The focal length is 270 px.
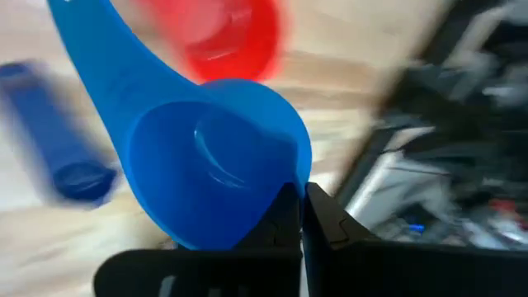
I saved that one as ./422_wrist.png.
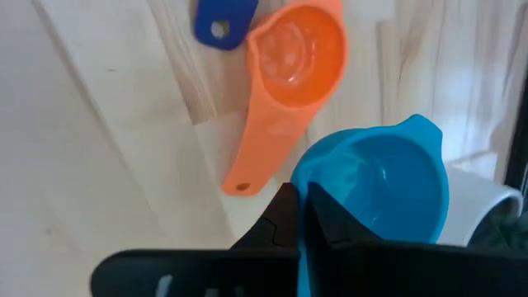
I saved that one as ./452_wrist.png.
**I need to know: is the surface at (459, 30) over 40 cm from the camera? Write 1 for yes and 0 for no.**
0

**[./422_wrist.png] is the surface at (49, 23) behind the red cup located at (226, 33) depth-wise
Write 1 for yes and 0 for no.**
0

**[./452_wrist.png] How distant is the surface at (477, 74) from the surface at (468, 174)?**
12.2 cm

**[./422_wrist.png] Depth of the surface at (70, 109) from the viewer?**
21.0 cm

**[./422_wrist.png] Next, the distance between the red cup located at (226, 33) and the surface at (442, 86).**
38.3 cm

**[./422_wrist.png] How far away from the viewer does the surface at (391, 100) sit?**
46.0 cm

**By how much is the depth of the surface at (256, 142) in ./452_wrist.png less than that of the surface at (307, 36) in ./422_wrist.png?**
9.8 cm

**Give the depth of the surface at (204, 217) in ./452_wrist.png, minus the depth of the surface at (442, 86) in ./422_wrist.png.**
-23.7 cm

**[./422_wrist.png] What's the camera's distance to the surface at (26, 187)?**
23.1 cm

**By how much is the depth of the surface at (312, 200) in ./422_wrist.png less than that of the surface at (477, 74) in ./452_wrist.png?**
21.7 cm

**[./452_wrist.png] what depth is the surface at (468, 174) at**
27.1 cm

